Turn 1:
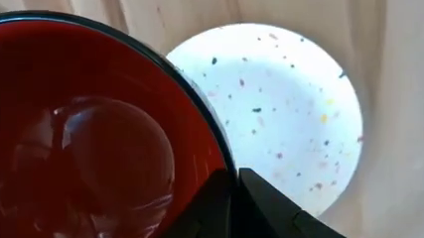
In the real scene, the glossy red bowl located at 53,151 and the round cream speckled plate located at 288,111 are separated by 20.6 cm, point to point.
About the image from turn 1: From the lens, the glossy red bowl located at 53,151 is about 13.8 cm away.
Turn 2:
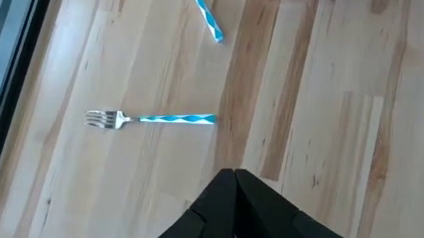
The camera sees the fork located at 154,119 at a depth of 41.1 cm.
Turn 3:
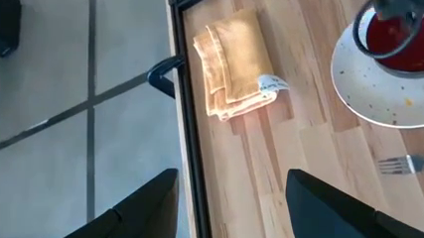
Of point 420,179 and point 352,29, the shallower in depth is point 420,179.
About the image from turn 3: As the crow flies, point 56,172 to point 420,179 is 232.1 cm.
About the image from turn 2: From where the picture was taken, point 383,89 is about 34.4 cm away.
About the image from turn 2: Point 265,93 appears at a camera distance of 38.0 cm.
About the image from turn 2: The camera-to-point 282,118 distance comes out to 36.9 cm.
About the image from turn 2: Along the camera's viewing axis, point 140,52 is 44.3 cm out.
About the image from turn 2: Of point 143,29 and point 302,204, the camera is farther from point 143,29.
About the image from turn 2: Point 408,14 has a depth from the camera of 35.2 cm.
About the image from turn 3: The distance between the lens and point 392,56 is 42.2 cm.
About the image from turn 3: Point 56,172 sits 225.6 cm from the camera.
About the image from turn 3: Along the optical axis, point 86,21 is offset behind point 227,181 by 207.6 cm.
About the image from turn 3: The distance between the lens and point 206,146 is 60.0 cm.
